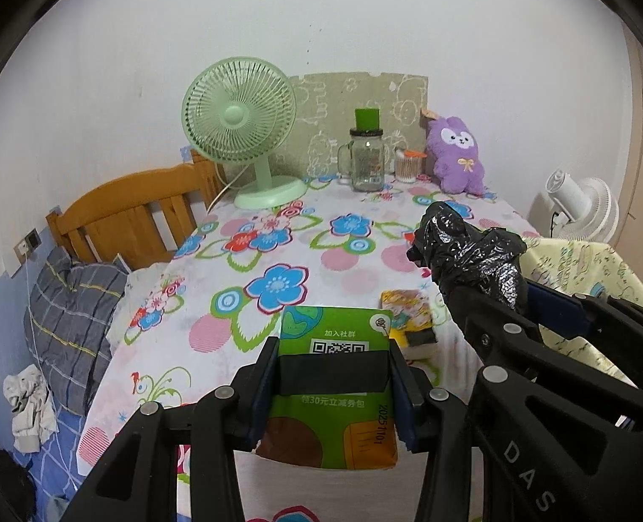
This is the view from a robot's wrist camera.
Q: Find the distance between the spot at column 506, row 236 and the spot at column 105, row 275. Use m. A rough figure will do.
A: 1.01 m
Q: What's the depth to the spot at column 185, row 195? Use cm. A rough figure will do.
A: 69 cm
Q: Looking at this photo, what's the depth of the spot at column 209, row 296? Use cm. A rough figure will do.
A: 32 cm
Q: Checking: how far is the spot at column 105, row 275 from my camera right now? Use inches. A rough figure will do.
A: 26 in
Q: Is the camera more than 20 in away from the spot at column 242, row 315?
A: nope
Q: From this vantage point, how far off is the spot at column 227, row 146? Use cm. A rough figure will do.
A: 42 cm
